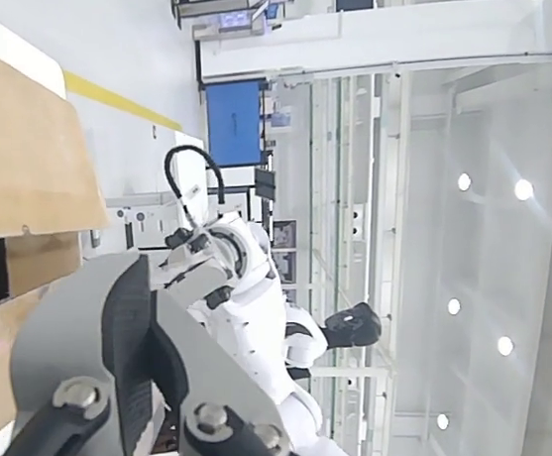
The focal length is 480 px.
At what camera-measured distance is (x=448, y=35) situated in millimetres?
5711

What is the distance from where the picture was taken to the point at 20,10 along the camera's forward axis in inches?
71.91

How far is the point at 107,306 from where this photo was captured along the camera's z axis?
10.4 centimetres

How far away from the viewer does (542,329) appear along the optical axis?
5626 millimetres

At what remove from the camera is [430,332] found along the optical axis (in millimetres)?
6918

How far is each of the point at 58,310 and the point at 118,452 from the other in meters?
0.036

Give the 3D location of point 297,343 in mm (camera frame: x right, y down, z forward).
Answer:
(97, 487, 2042)

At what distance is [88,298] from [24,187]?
21.3 cm

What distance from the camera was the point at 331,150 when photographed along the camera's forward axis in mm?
7243

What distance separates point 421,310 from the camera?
6925mm

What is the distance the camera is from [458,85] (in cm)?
680.2

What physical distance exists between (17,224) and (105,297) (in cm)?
19.2

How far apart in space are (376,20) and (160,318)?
632.1cm

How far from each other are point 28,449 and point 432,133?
23.388 feet

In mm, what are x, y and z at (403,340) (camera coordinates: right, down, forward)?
(1712, 1548, 6896)

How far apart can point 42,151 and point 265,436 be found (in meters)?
0.302

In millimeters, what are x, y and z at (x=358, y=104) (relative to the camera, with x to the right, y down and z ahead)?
(1072, -1663, 7222)

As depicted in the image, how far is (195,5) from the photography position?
5.642 metres
